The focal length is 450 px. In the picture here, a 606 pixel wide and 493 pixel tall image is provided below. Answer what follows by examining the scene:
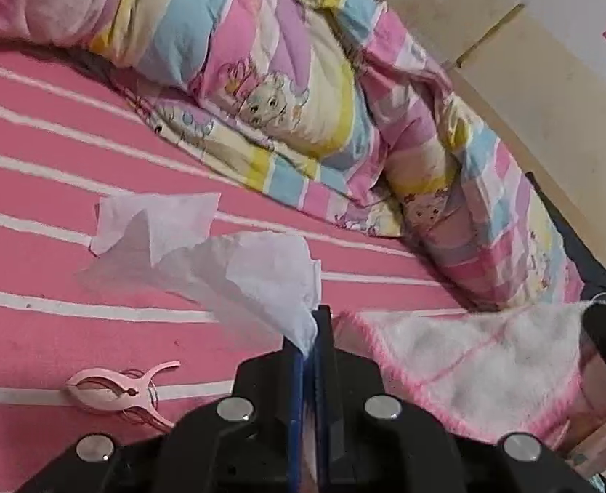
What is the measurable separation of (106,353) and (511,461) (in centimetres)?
28.9

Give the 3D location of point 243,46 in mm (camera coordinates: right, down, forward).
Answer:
(-74, -243, 507)

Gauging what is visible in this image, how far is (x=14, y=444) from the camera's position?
0.660 feet

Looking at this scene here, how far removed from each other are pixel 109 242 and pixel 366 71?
1.612ft

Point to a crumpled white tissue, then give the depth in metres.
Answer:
(248, 274), 0.120 metres

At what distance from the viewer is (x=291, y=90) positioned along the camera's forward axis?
0.57 m

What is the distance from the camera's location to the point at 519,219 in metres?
0.93

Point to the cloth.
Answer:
(476, 365)

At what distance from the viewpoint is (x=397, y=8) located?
6.268 feet

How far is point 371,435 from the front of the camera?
79mm

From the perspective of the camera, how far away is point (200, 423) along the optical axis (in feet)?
0.26

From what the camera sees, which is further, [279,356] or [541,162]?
[541,162]

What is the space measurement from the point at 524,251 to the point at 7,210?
90.8 centimetres

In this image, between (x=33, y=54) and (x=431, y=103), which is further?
(x=431, y=103)

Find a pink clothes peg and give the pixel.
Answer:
[120,390]

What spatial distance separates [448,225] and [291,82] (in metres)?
0.42

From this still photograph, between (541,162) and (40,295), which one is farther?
(541,162)

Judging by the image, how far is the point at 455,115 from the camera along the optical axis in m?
0.68

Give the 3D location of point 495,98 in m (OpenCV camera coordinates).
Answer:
(0.874, -0.657, 1.815)

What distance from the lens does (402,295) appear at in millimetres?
723
